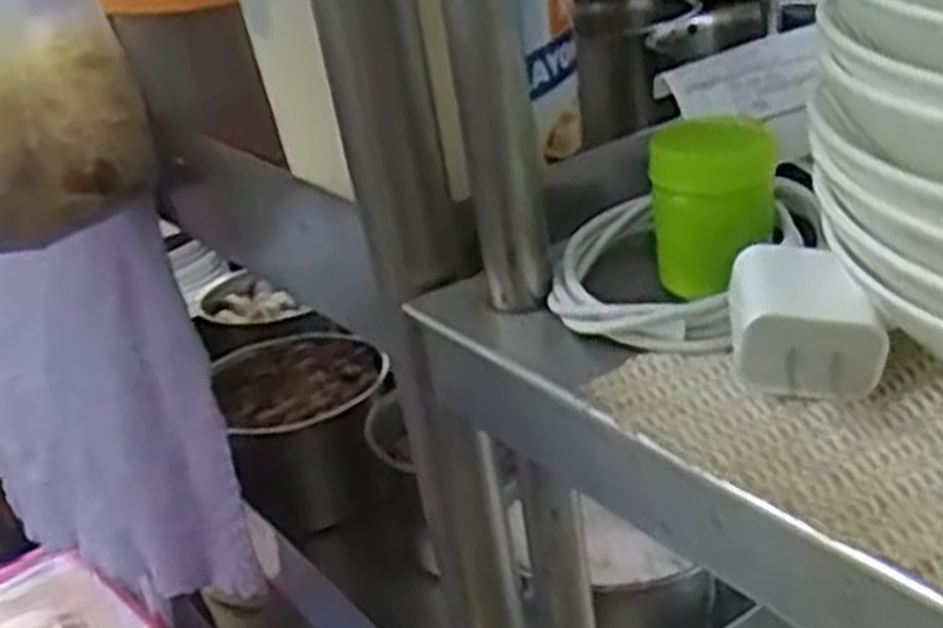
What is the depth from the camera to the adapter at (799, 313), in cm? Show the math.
Opposite edges: (731, 324), (885, 324)
Physical size parallel to the image plane ≈ 4.7 cm
Size in the image = 885 - 731 = 154 px
Focal length ≈ 1120 px
Depth = focal length × physical size / size in the image = 1120 × 4.7 / 154 = 34.2 cm
